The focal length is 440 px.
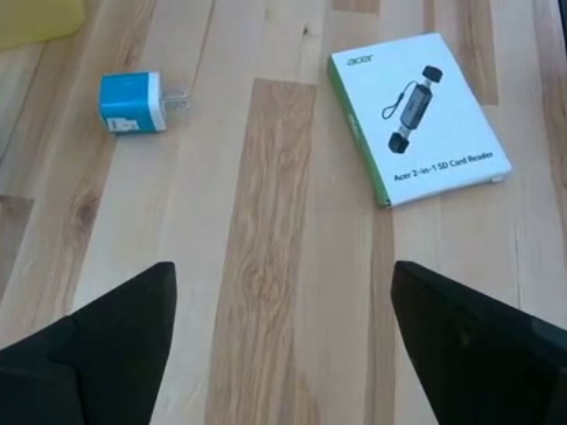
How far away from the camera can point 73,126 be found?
0.30 m

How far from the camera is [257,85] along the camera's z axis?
32.6cm

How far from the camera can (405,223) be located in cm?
29.6

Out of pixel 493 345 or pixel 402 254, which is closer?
pixel 493 345

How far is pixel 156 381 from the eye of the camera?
9.0 centimetres

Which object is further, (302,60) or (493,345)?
(302,60)

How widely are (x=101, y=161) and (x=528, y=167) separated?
0.967 feet

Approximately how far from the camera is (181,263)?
0.27 meters

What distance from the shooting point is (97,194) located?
286 millimetres

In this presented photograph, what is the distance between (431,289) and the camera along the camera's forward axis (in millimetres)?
91

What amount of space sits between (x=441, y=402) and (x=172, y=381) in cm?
19.7

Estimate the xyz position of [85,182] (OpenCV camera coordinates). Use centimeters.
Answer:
(-13.4, -2.0, 28.8)

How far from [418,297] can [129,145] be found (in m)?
0.25

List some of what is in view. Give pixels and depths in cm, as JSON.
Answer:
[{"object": "white card-reader box", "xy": [418, 116], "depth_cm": 30.6}]

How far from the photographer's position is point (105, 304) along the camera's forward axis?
3.06 inches

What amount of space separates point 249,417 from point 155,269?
0.591 ft

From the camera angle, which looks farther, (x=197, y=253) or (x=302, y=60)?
(x=302, y=60)

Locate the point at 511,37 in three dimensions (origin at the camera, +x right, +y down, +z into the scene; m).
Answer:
(0.180, -0.139, 0.362)
